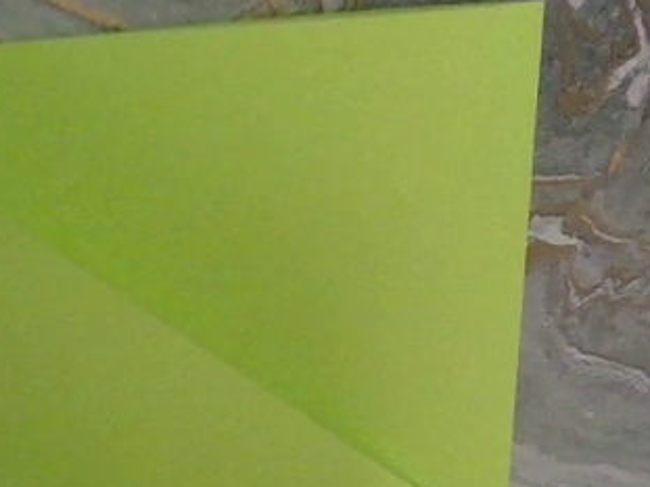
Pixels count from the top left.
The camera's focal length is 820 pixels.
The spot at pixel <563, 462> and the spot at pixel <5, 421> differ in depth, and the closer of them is the spot at pixel <5, 421>.
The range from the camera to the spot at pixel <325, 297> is 7.9 cm.
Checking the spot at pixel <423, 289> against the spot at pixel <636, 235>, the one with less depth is the spot at pixel <423, 289>.
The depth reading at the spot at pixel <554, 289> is 10.6 cm.
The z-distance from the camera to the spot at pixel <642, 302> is 11.9 cm.
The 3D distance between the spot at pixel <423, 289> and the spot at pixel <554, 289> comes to 2.7 cm.
